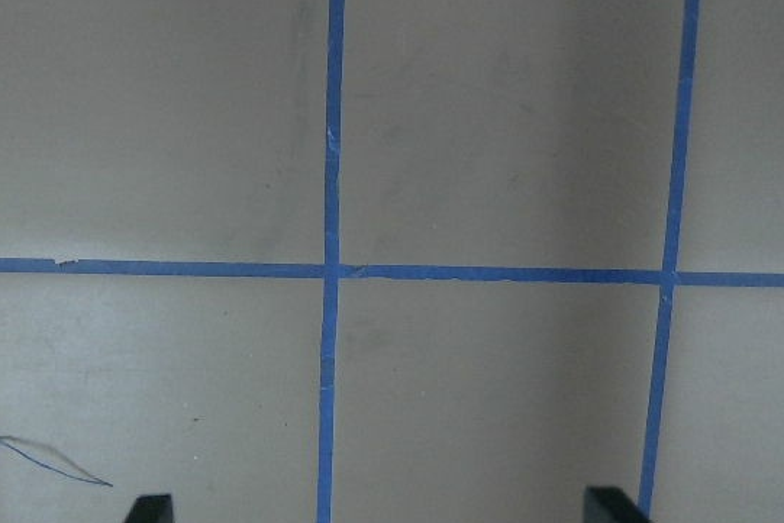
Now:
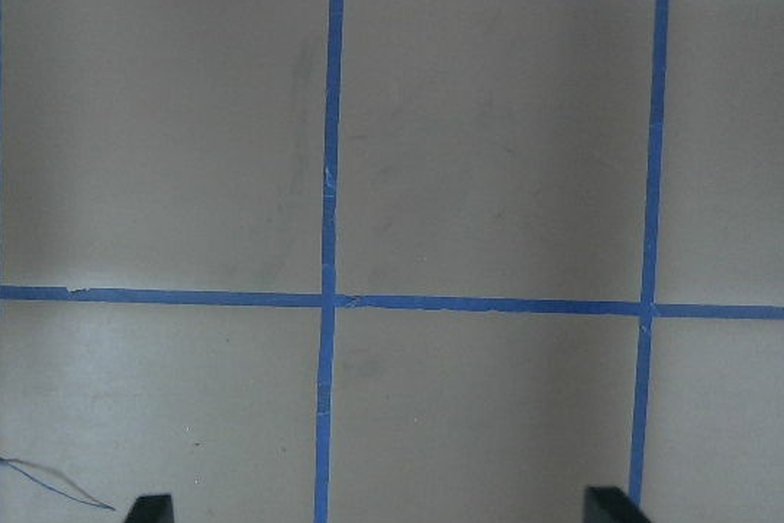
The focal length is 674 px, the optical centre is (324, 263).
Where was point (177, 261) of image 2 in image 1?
[170, 230]
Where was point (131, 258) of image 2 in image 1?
[121, 227]
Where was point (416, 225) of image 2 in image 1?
[425, 190]
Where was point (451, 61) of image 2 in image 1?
[464, 10]
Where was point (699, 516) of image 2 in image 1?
[714, 489]
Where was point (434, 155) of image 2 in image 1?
[444, 114]
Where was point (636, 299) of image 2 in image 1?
[658, 267]
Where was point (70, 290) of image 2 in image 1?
[57, 262]
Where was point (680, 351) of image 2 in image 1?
[701, 321]
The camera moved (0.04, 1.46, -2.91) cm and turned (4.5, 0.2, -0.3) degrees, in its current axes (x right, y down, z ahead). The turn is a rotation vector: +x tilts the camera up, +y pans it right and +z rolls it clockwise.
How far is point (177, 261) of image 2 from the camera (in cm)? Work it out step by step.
In image 1: (170, 230)
Lens distortion: small
Corrected for the turn = (170, 230) rotated by (-4.5, -0.2, 0.3) degrees = (168, 282)
Shift in y = 282 - 261 = 21 px
Pixels from centre = 282 - 263 = 19 px
Depth = (focal length * move down - pixels from centre * move ahead) / shift = (674 * 1.46 - 19 * (-2.91)) / 21 = (984.04 - (-55.29)) / 21 = 1039.33 / 21 = 49.5 cm
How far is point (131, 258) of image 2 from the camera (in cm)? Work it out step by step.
In image 1: (121, 227)
Lens distortion: small
Corrected for the turn = (121, 227) rotated by (-4.5, -0.2, 0.3) degrees = (119, 279)
Shift in y = 279 - 258 = 21 px
Pixels from centre = 279 - 263 = 16 px
Depth = (focal length * move down - pixels from centre * move ahead) / shift = (674 * 1.46 - 16 * (-2.91)) / 21 = (984.04 - (-46.56)) / 21 = 1030.6 / 21 = 49.1 cm
